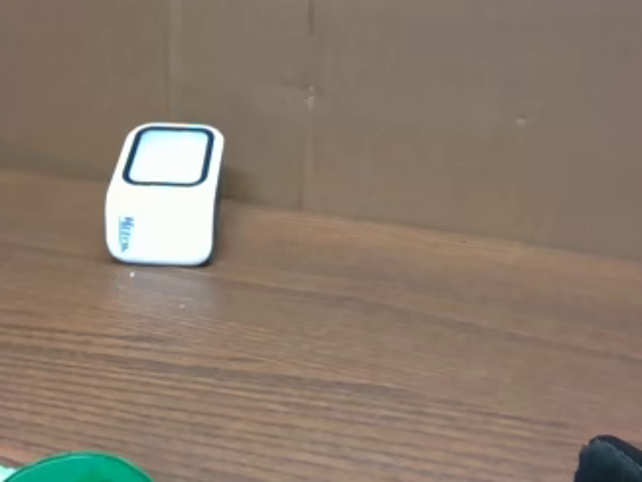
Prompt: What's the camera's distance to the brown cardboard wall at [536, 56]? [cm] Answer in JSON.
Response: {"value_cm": 54.9}

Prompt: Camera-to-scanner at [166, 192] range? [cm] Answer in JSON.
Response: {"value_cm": 51.5}

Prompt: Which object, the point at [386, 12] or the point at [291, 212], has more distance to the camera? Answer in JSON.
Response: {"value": "point at [291, 212]"}

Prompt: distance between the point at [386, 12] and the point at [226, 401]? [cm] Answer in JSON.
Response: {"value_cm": 36.3}

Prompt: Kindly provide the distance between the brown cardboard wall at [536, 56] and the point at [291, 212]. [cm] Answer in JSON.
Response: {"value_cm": 26.6}

